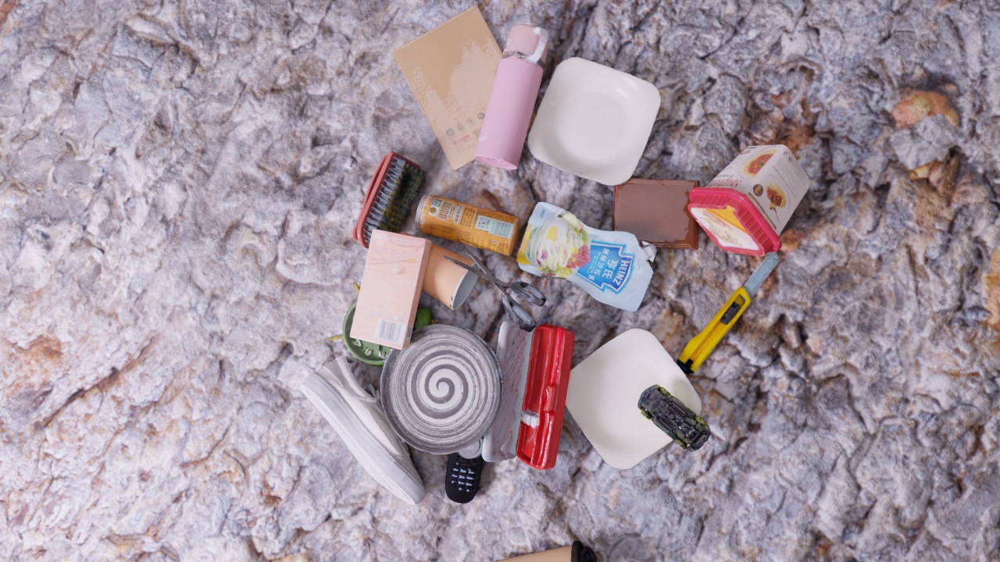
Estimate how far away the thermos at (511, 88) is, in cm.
101.8
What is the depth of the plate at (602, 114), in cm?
103.4
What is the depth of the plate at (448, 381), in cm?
99.4
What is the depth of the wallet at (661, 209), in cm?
102.5
